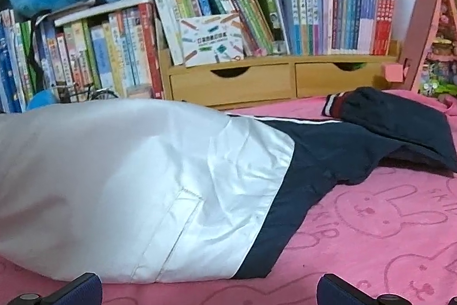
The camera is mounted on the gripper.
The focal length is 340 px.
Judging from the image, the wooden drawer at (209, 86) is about 23.6 centimetres long.
